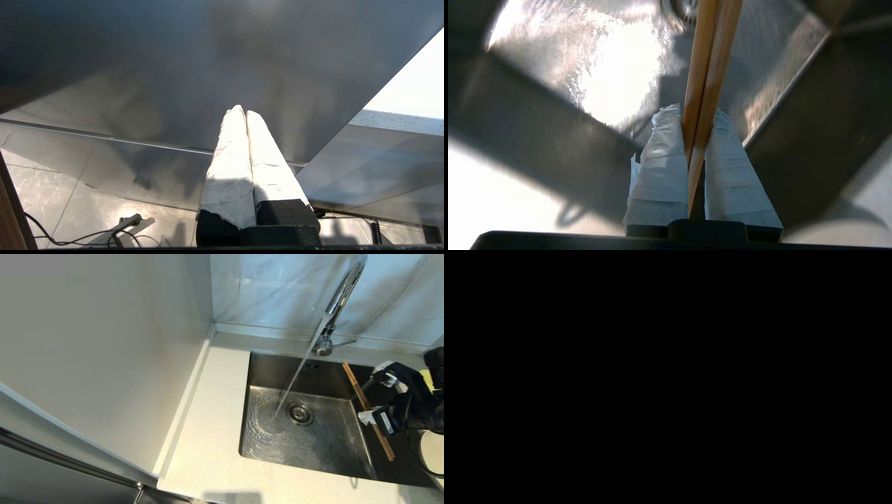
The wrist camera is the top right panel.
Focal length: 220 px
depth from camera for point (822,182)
Approx. 26.9 centimetres
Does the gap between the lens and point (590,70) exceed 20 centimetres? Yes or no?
Yes
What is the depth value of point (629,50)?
Approx. 38.9 centimetres
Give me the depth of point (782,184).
Approx. 31.7 centimetres
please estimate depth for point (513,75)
Approx. 36.9 centimetres
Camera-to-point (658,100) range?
Approx. 41.3 centimetres
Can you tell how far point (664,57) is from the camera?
Approx. 39.8 centimetres
